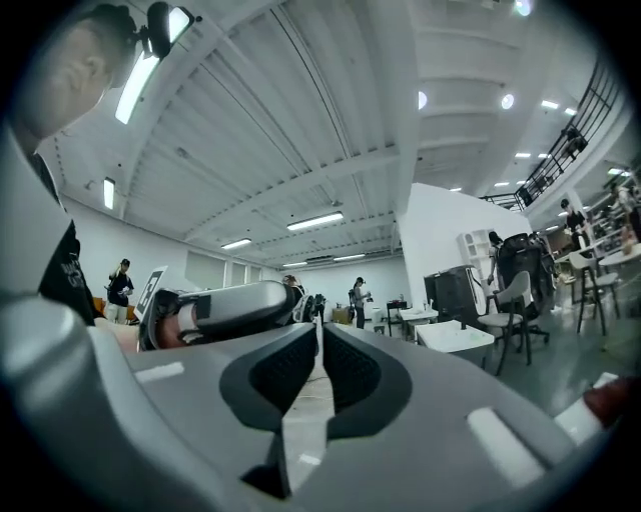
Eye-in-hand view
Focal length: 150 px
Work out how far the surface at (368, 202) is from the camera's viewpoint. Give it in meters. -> 2.839 meters
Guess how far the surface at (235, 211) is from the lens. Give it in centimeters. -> 256.1 centimeters
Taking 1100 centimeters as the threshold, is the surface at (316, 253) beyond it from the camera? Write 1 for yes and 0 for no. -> 0
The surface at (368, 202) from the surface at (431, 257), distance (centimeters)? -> 177.7 centimeters
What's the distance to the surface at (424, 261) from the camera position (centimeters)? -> 271.8 centimeters
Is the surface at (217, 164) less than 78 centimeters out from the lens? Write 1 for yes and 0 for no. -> 0
